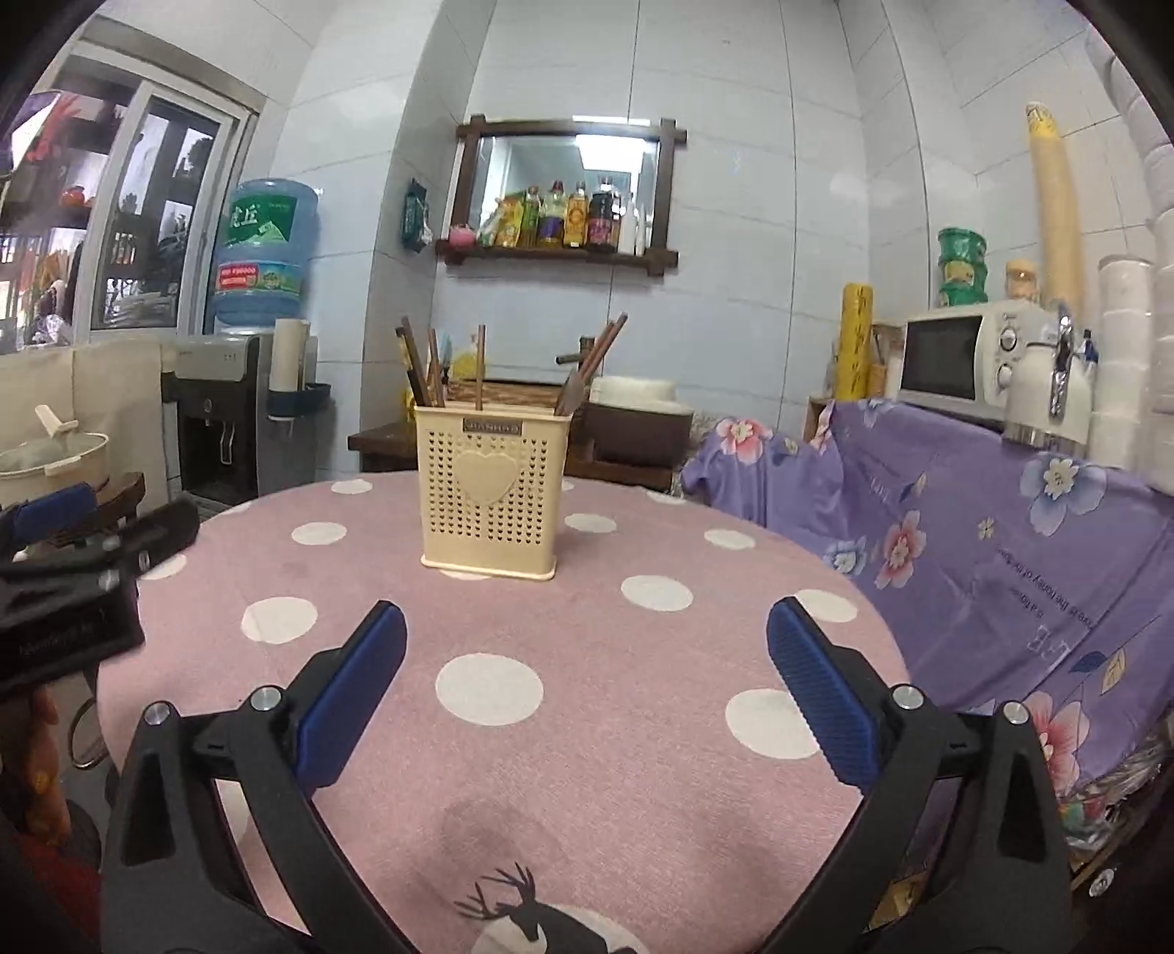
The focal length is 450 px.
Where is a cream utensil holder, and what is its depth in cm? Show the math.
Position in the image: (491, 468)
Endpoints: (419, 482), (560, 496)
Size in the image = sqrt((560 - 419)^2 + (496 - 482)^2) = 142 px
Actual size ≈ 13.1 cm
Distance from the camera = focal length * actual size / size in the image = 450 * 13.1 / 142 = 41.5 cm
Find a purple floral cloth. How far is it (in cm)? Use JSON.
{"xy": [907, 501], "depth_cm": 72.2}
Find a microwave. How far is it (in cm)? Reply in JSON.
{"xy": [963, 352], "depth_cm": 68.3}
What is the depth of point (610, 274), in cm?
132.0
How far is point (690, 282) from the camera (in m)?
1.305
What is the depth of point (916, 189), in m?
0.858
